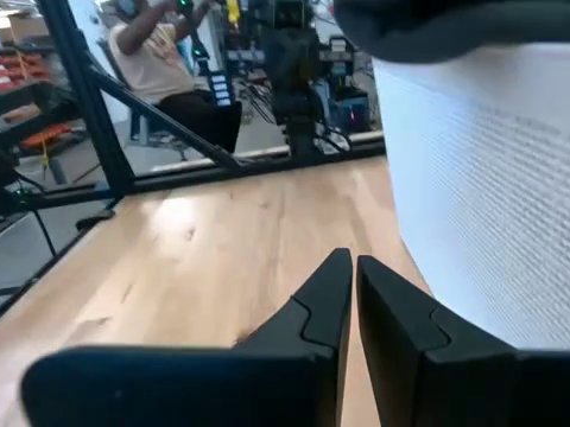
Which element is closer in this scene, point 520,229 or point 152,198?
point 520,229

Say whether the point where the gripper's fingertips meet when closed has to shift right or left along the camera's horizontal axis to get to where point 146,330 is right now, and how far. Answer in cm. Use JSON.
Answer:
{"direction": "left", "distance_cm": 15.2}

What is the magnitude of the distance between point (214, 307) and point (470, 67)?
318mm

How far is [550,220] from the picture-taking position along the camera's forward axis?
139 millimetres

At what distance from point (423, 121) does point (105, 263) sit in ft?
1.473

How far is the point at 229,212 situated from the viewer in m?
0.608

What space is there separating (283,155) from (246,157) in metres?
0.074

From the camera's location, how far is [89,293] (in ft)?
1.531

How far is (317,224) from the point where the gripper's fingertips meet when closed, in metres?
0.408

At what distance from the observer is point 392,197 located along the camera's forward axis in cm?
54.9

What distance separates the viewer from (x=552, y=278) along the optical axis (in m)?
0.147

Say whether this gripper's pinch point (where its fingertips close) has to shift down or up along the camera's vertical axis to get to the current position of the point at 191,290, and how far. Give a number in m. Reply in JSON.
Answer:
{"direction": "down", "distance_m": 0.066}

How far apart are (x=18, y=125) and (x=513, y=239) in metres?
0.878

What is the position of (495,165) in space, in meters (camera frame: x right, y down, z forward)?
(0.098, -0.022, 0.171)

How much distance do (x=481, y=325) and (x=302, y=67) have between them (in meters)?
0.406

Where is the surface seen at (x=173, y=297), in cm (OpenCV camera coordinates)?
(-12.0, 9.1, 42.7)

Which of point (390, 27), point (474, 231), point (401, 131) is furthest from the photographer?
point (401, 131)

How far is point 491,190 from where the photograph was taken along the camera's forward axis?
18.2 cm

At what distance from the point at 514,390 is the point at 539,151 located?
0.434 ft

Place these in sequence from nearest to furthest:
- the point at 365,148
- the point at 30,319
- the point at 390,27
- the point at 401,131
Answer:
1. the point at 390,27
2. the point at 401,131
3. the point at 30,319
4. the point at 365,148

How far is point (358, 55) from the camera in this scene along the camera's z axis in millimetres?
541

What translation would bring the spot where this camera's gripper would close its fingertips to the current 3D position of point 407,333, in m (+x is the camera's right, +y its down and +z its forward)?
(0.002, 0.002, -0.044)

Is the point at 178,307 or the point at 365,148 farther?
the point at 365,148

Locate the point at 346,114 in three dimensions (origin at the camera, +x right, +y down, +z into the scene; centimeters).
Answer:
(11.5, -18.5, 70.9)

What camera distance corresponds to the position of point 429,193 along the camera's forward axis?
28.7 centimetres

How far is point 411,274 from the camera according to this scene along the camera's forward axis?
0.377 metres

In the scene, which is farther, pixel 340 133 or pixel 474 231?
pixel 340 133
